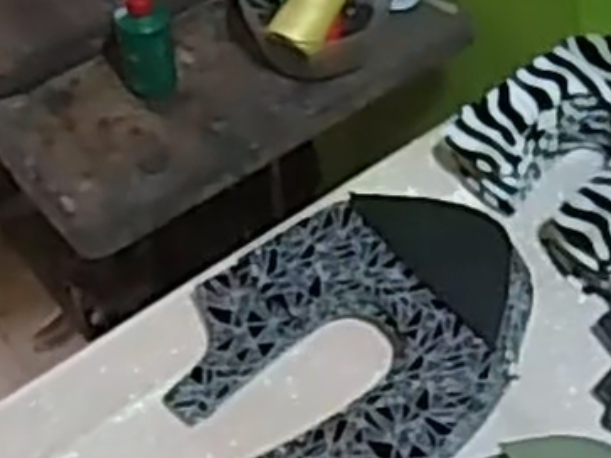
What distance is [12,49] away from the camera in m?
0.97

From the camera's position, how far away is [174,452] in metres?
0.76

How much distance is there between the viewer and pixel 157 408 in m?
0.78

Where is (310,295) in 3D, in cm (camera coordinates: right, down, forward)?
(0.4, 4.4, 79.5)

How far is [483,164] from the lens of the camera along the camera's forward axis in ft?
2.77

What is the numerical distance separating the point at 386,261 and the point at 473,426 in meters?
0.12

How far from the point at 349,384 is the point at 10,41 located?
421 mm

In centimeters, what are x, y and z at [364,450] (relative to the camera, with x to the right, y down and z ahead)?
(3.6, 13.6, 74.1)

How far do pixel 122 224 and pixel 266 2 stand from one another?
0.22 m

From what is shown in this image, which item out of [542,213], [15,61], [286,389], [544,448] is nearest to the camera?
[544,448]

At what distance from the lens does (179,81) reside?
0.96 meters

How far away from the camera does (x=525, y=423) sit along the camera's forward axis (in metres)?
0.76

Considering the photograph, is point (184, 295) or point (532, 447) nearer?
point (532, 447)

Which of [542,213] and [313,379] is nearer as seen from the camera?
[313,379]

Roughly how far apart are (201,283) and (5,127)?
9.44 inches

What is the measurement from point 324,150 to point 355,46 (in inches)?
16.68

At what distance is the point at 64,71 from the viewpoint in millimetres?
972

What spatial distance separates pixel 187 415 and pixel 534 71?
349mm

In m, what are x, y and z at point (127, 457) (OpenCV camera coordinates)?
(-0.111, 0.142, 0.758)

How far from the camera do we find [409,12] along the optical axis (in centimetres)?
100.1

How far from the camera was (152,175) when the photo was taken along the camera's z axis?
2.959 ft

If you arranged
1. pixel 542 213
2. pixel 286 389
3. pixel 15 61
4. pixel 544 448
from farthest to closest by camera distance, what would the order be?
pixel 15 61 → pixel 542 213 → pixel 286 389 → pixel 544 448

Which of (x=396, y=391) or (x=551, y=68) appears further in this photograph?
(x=551, y=68)
